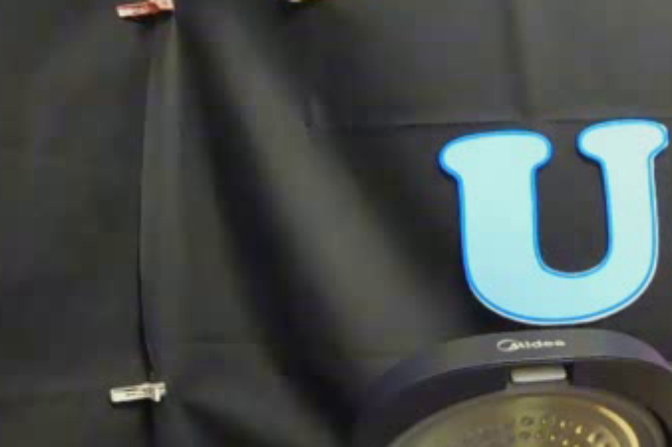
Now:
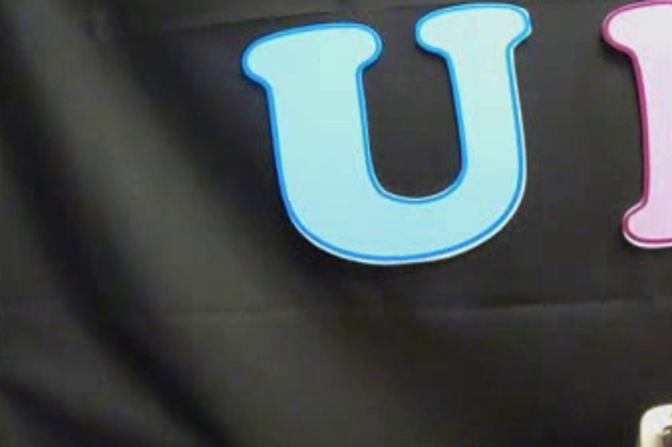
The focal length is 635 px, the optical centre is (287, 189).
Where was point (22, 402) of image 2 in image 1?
[207, 426]
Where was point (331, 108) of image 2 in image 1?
[509, 199]
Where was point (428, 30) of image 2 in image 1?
[588, 140]
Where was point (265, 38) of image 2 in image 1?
[459, 139]
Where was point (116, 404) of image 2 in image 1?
[294, 433]
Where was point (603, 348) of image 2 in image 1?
out of view
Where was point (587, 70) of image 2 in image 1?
out of view
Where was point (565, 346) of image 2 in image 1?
out of view
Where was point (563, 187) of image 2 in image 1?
out of view
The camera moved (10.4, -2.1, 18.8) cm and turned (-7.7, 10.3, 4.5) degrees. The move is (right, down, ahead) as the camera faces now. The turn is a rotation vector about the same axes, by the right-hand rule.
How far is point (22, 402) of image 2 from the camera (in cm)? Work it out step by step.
Match in image 1: (207, 426)
Lens distortion: too large to triangulate
Depth by eye ≈ 84.3 cm
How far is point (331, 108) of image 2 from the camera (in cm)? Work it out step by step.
Match in image 1: (509, 199)
Lens distortion: too large to triangulate
Depth by eye ≈ 71.6 cm
